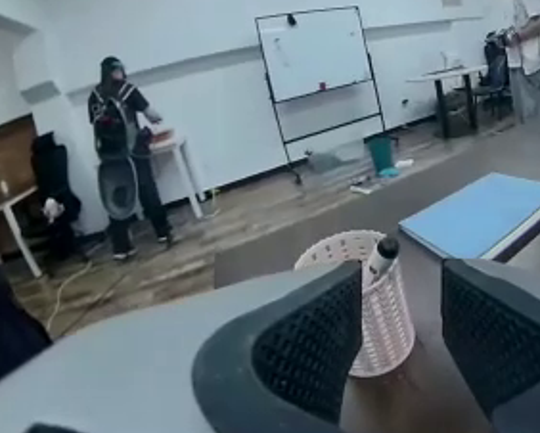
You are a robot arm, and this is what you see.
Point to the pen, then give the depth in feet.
(383, 253), 0.6 ft
